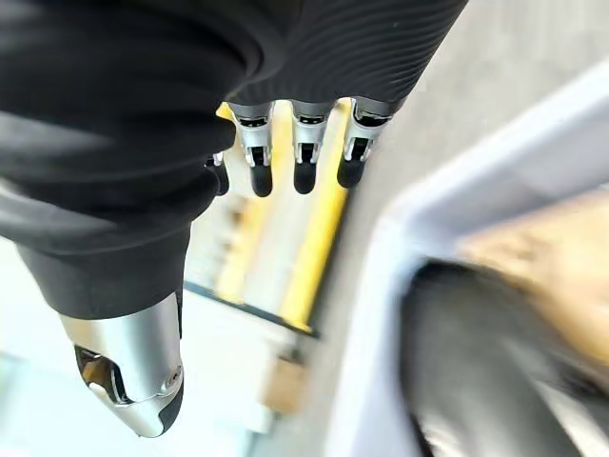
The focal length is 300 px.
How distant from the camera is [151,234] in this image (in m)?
0.06

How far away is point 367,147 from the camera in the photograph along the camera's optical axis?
147 millimetres

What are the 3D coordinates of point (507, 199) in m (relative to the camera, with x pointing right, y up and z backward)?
(0.137, 0.027, -0.190)

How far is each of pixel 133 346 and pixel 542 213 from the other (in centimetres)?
21.7

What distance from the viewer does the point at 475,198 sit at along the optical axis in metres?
0.20

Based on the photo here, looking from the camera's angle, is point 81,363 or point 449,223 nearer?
point 81,363

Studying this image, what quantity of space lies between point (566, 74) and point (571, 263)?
0.588 feet

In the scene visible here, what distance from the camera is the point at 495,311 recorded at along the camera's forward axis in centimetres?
15.9

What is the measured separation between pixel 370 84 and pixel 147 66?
5.8cm

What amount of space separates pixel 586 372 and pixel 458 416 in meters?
0.06

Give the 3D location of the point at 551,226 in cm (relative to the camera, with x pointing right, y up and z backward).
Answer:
(13.5, 0.9, -15.5)

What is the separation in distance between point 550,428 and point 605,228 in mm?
91

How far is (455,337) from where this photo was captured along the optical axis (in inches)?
6.77

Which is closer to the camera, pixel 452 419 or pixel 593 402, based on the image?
pixel 593 402

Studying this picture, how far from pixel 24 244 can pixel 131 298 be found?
0.070ft

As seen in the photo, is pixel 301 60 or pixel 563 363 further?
pixel 563 363

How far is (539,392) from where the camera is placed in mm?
128

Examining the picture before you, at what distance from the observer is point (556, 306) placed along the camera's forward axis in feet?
0.46

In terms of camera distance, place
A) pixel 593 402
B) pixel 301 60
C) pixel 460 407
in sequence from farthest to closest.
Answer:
pixel 460 407 → pixel 593 402 → pixel 301 60

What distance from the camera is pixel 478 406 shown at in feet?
0.48

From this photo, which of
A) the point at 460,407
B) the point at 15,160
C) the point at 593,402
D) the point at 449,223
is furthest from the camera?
the point at 449,223

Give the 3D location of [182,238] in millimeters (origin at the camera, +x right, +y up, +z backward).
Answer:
(-27, 1, -76)

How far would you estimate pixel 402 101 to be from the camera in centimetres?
9.8
